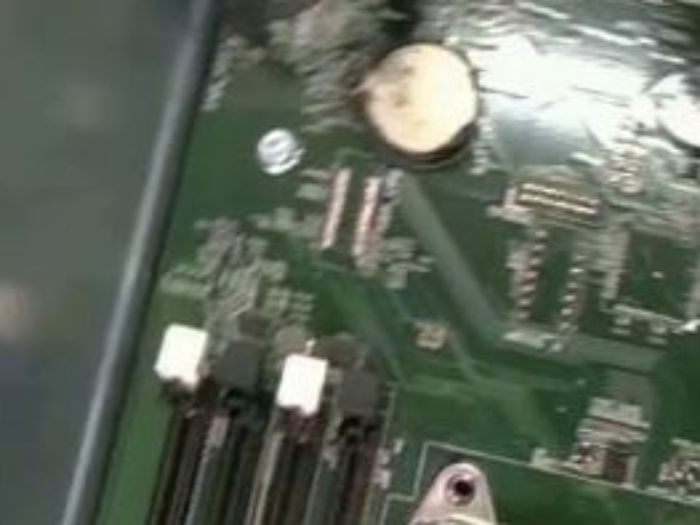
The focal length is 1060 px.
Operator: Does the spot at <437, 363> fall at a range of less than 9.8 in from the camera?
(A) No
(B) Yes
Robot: B
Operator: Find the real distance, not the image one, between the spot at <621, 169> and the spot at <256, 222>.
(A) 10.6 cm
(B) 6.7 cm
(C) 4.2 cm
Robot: B
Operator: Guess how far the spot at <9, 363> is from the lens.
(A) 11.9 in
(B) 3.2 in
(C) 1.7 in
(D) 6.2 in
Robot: D
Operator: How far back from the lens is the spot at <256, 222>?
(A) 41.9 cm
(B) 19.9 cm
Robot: B
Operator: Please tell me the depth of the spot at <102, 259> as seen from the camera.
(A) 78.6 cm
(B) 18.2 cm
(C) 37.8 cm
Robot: B
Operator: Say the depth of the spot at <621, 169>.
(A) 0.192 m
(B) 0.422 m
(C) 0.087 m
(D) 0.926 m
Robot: A
